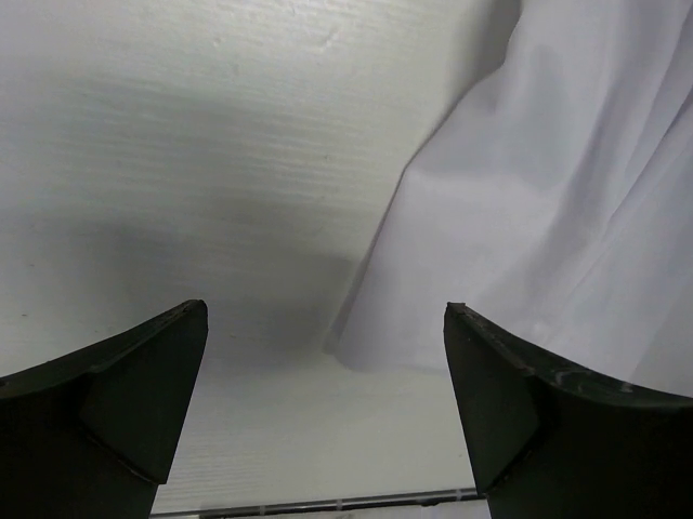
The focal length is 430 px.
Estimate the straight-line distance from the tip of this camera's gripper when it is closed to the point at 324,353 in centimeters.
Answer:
8.5

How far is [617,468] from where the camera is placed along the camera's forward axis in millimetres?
58

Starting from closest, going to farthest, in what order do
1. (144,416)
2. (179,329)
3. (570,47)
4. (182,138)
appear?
1. (144,416)
2. (179,329)
3. (182,138)
4. (570,47)

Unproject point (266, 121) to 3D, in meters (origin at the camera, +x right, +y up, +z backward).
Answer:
(-0.029, 0.057, -0.170)

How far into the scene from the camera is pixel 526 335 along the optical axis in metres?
0.259

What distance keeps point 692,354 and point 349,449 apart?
26.3cm

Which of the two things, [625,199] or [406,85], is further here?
[625,199]

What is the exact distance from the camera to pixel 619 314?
272 mm

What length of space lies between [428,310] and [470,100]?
0.109m

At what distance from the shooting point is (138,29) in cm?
14.7

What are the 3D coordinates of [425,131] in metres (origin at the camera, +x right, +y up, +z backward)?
(0.038, 0.059, -0.188)

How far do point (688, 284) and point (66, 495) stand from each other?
1.126 ft

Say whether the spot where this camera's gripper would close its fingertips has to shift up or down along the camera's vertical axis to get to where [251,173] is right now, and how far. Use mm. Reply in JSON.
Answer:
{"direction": "up", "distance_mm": 55}

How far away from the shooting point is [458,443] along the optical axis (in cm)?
29.1

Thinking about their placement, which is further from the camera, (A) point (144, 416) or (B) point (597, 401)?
(A) point (144, 416)

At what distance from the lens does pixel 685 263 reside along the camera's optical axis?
0.871ft

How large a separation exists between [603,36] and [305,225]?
0.157m

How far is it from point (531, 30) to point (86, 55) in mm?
175

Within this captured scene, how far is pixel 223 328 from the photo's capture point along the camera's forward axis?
0.207 metres

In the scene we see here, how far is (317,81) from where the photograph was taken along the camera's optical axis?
16.8 centimetres

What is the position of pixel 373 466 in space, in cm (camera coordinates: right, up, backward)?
(2.3, -13.5, -28.0)

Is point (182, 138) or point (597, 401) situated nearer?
point (597, 401)

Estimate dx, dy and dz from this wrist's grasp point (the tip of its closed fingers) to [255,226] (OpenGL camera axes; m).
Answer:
(-0.032, 0.033, -0.039)

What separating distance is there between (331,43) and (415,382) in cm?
18.7

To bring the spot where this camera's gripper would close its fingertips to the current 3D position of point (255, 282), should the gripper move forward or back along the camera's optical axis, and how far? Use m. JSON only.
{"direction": "forward", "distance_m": 0.051}

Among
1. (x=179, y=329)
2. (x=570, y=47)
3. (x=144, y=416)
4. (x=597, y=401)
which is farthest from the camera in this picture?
(x=570, y=47)

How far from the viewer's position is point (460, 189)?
8.06 inches
